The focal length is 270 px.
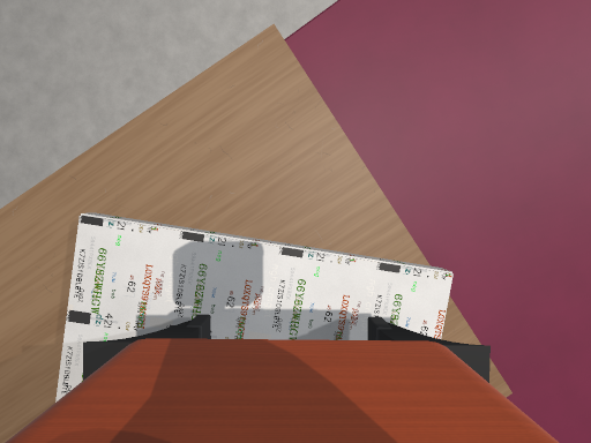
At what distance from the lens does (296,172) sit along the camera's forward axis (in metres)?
0.169

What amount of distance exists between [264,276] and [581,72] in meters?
0.240

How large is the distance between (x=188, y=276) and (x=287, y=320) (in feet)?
0.211

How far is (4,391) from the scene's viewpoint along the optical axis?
0.172 metres

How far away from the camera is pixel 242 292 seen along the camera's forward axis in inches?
6.25

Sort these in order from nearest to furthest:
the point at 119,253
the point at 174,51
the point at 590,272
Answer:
the point at 119,253 → the point at 590,272 → the point at 174,51

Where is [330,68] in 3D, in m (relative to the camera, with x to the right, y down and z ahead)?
(0.022, -0.097, 0.169)

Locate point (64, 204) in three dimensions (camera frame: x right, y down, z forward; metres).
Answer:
(-0.145, -0.010, 0.167)

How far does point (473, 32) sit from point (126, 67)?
117.4 cm

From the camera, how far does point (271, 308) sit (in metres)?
0.160

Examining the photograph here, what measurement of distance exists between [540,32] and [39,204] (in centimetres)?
33.5

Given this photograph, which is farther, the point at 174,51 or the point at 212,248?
the point at 174,51

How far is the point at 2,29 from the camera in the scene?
0.962 metres

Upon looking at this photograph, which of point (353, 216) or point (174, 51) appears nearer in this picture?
point (353, 216)

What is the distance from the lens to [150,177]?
16.7 cm

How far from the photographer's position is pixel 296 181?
0.555 feet

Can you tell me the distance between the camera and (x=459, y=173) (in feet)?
0.569
